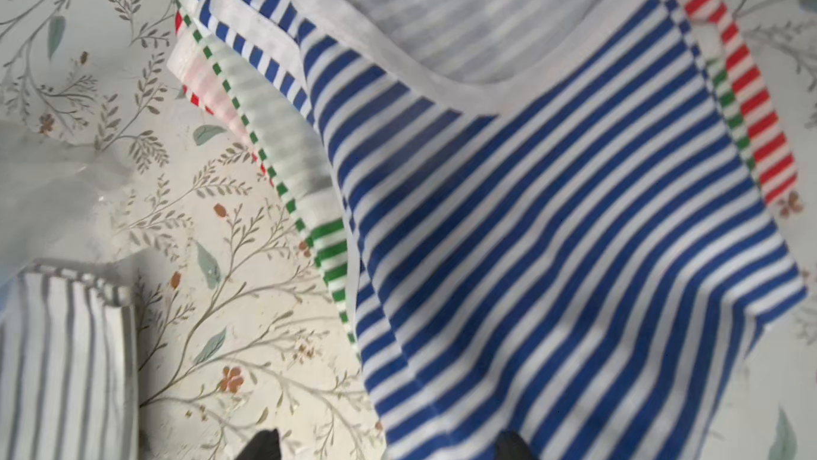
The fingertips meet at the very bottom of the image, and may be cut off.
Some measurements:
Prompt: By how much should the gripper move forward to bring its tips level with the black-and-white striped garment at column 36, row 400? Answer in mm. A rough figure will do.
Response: approx. 123 millimeters

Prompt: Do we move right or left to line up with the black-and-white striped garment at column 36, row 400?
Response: left

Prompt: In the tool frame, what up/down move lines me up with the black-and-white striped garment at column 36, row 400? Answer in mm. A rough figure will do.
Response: down by 125 millimeters

